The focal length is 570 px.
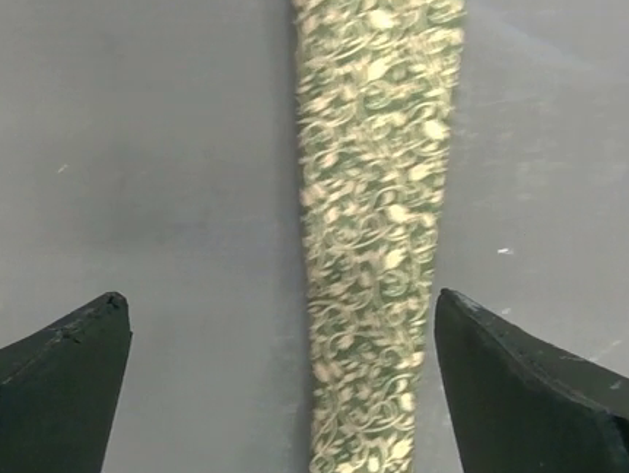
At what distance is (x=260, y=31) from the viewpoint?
0.602 feet

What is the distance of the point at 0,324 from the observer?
20.1 centimetres

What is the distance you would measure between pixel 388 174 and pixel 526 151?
0.051 meters

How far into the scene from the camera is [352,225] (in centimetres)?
17.9

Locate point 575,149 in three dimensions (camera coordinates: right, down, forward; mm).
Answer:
(85, -28, 192)

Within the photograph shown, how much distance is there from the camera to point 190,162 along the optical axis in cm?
19.1

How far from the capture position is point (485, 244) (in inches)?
7.78

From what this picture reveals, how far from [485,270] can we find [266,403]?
0.299 feet

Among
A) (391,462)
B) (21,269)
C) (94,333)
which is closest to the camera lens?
(94,333)

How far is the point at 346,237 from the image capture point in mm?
179

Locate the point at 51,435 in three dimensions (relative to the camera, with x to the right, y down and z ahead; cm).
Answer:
(-4.7, 3.6, 9.9)

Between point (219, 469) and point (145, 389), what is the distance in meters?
0.042

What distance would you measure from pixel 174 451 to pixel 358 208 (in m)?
0.116

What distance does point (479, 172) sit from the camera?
0.633ft

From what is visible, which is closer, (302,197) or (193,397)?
(302,197)

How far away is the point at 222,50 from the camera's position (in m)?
0.184

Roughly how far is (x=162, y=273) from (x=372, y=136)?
0.087 metres

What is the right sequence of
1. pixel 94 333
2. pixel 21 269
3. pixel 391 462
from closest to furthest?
pixel 94 333 < pixel 391 462 < pixel 21 269

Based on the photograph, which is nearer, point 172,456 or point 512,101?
point 512,101

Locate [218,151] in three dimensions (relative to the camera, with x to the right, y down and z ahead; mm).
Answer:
(-33, -29, 190)

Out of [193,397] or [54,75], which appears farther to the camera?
[193,397]

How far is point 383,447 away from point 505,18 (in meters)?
0.140

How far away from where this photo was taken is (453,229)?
7.74 inches
